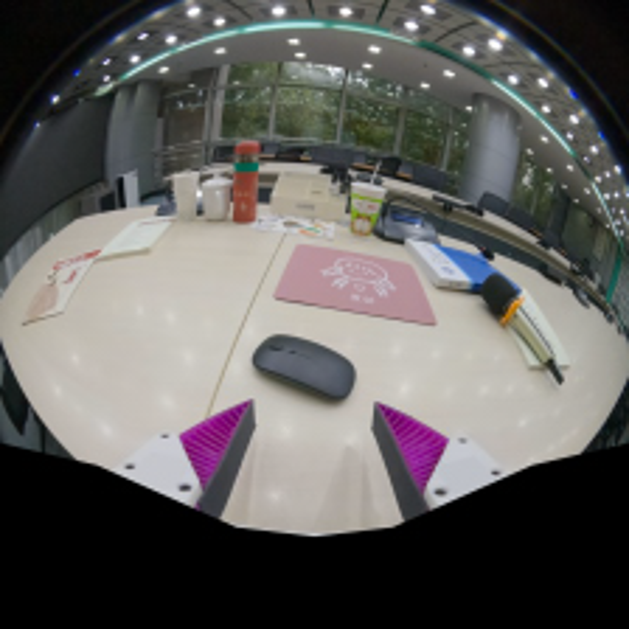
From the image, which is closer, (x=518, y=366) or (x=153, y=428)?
(x=153, y=428)

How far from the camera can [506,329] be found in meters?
0.375

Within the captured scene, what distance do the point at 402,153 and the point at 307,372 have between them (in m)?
5.384

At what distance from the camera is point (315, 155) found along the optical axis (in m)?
2.569

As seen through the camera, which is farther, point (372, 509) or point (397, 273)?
point (397, 273)

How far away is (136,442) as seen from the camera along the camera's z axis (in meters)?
0.162

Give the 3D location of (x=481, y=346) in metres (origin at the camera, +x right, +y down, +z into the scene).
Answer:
(0.270, 0.054, 0.329)

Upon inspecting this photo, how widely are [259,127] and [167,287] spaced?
16.477 ft

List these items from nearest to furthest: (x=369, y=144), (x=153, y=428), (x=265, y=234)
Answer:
1. (x=153, y=428)
2. (x=265, y=234)
3. (x=369, y=144)

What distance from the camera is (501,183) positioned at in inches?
100.75

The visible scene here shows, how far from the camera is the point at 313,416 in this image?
0.224m

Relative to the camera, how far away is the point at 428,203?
5.137 ft

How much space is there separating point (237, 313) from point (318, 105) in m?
5.124

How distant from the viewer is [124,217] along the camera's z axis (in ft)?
2.175

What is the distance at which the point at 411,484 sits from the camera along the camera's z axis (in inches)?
2.93

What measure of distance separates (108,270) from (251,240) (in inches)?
13.57

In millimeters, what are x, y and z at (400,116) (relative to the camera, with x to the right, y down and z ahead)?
(1723, -3989, 3489)

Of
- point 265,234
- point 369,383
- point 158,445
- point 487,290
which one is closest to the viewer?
point 158,445

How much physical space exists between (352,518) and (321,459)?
0.212 ft

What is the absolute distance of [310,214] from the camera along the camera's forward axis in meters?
0.673

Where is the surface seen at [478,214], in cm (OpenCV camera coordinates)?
(133.6, -80.7, 154.7)

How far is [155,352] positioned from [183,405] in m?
0.089

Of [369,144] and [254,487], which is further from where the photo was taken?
[369,144]
